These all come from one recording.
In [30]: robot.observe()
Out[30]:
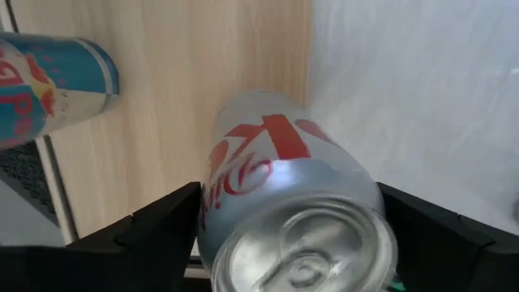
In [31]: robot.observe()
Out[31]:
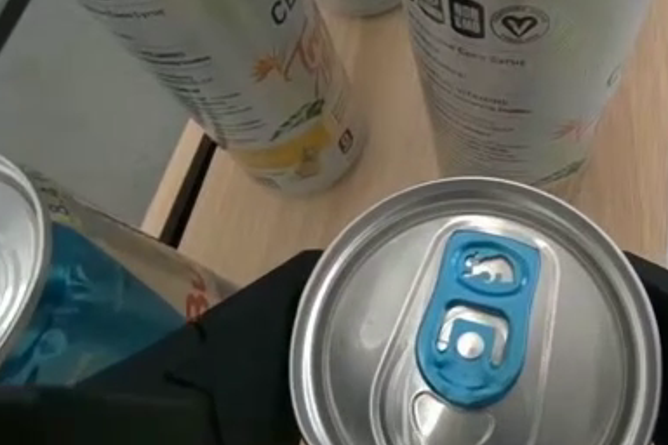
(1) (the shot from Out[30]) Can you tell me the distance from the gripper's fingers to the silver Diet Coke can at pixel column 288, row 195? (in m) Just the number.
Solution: 0.039
